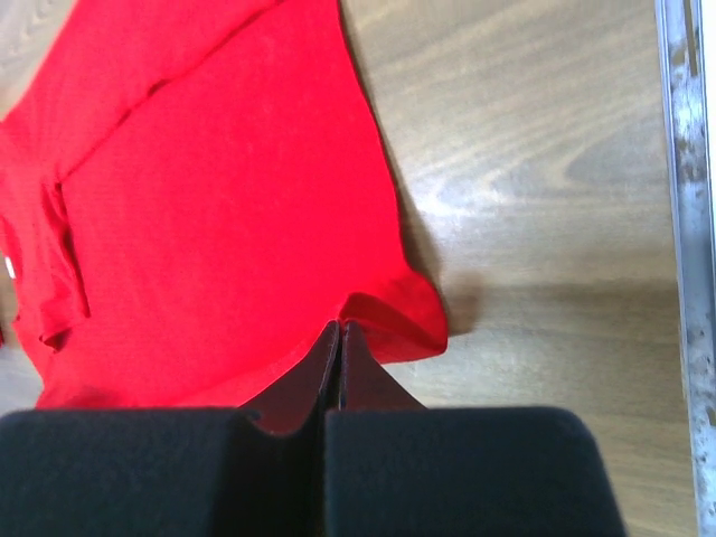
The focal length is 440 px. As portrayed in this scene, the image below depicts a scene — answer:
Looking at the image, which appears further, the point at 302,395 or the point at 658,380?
the point at 658,380

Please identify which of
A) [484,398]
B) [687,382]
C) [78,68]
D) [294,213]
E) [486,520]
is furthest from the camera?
[78,68]

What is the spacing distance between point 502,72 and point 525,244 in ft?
0.210

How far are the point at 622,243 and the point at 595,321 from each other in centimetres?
2.9

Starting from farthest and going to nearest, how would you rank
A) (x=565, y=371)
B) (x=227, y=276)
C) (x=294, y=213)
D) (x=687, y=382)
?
(x=227, y=276) > (x=294, y=213) > (x=565, y=371) > (x=687, y=382)

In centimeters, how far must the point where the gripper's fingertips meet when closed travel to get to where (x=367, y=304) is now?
3.8

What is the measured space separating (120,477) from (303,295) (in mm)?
214

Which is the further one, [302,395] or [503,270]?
[503,270]

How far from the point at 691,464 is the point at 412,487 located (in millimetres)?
165

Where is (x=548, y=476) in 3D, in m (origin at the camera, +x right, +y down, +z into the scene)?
(0.013, 0.014, 0.030)

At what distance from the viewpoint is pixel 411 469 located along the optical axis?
0.031 metres

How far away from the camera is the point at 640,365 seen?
14.9cm

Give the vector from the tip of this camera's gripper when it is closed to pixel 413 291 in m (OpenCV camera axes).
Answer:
(0.029, -0.011, 0.045)

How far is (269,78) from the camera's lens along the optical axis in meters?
0.232

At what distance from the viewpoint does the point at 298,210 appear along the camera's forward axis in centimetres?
23.6

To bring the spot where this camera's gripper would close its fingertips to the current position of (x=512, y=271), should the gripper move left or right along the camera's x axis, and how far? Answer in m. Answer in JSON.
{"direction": "right", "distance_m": 0.065}

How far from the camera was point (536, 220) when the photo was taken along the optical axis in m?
0.162

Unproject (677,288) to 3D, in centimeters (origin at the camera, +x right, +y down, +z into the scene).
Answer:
(10.1, 0.6, 13.9)

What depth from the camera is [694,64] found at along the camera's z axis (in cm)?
12.7

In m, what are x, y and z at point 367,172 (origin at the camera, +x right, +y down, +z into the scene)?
(0.003, -0.045, 0.204)

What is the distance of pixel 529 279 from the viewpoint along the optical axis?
0.549 feet

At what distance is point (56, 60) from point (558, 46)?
0.423 meters

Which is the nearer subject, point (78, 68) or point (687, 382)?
point (687, 382)

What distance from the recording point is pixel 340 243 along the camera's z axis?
0.221 metres

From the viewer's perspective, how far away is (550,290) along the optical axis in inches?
6.42

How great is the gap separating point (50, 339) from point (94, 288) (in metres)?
0.123

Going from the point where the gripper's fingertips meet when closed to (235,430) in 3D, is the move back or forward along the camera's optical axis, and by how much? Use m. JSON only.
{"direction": "back", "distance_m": 0.112}
